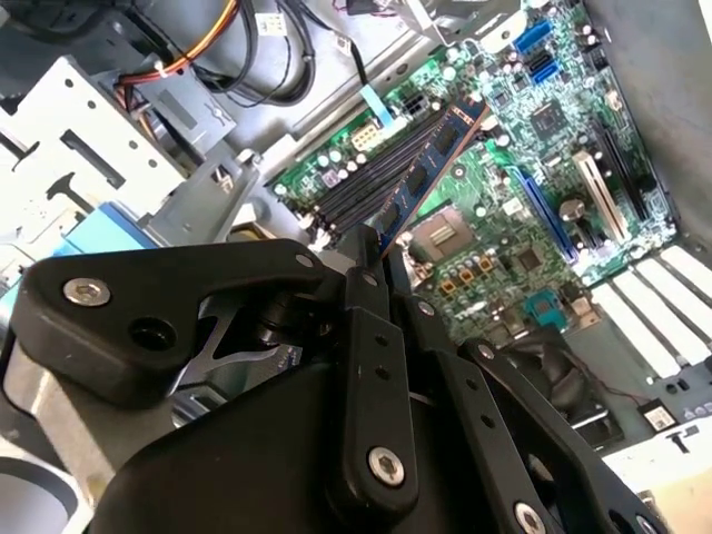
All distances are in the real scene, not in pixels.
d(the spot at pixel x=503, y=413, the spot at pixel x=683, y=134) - 10.6 inches
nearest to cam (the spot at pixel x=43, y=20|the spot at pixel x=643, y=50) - The spot at pixel x=43, y=20
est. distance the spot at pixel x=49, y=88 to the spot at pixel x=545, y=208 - 12.8 inches
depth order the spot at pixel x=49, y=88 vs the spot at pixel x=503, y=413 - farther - The spot at pixel x=49, y=88
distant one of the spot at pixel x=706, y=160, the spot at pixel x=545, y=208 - The spot at pixel x=545, y=208
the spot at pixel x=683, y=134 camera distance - 10.7 inches
